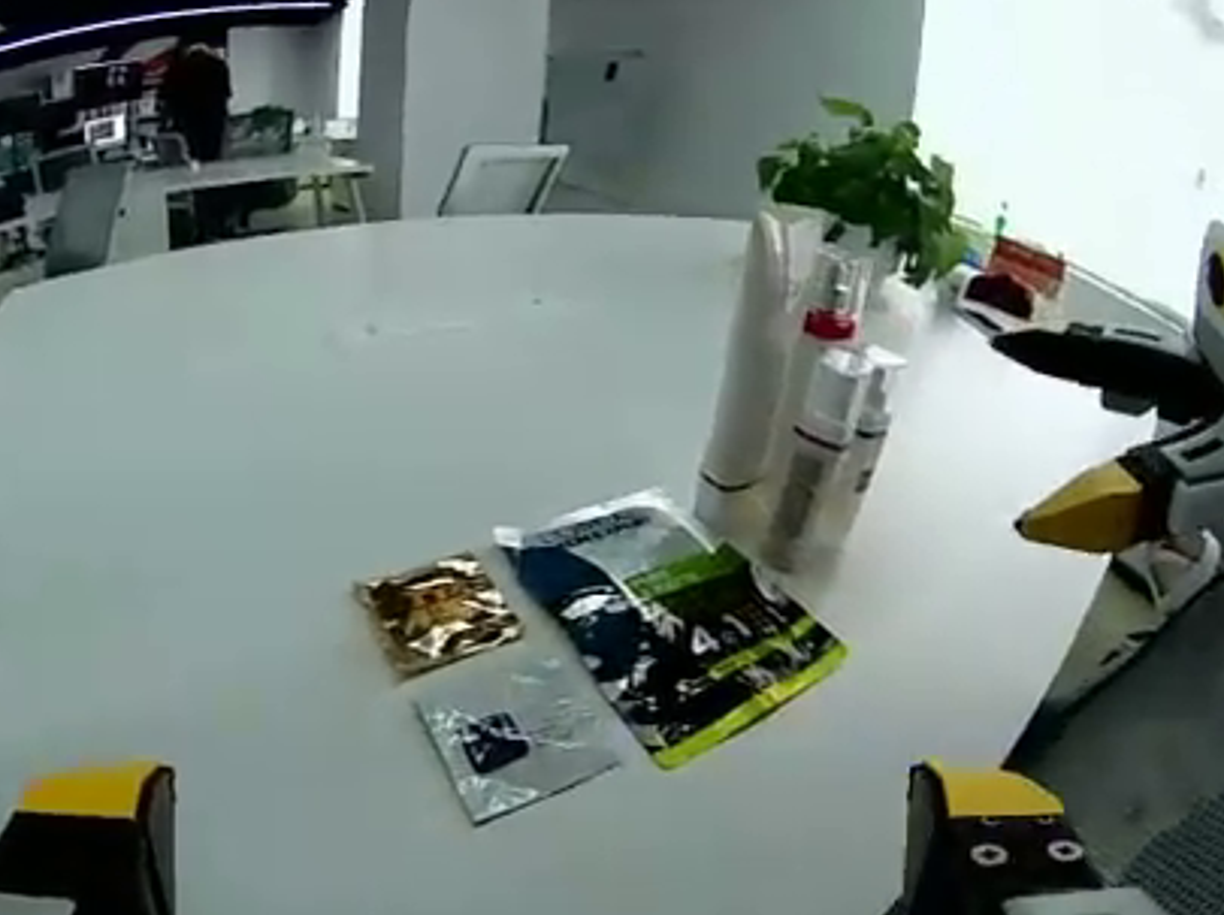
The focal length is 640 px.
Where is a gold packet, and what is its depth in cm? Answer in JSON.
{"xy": [436, 611], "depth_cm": 29.7}
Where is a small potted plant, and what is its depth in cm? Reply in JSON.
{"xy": [880, 194], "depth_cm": 82.4}
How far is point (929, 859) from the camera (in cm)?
7.0
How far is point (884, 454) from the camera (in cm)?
46.6
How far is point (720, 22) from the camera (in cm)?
238.6
